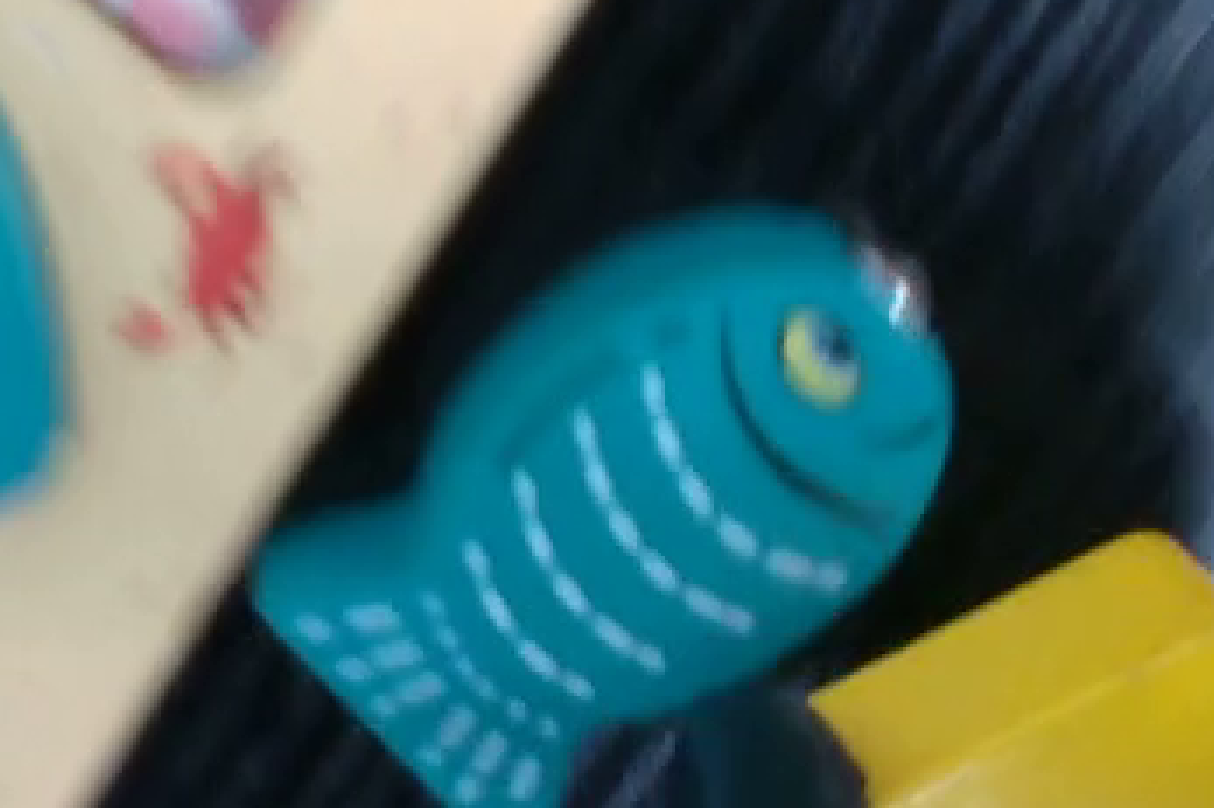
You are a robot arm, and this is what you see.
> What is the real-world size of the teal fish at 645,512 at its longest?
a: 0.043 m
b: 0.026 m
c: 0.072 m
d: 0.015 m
a
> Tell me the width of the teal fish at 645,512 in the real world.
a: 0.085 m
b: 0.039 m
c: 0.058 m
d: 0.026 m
d
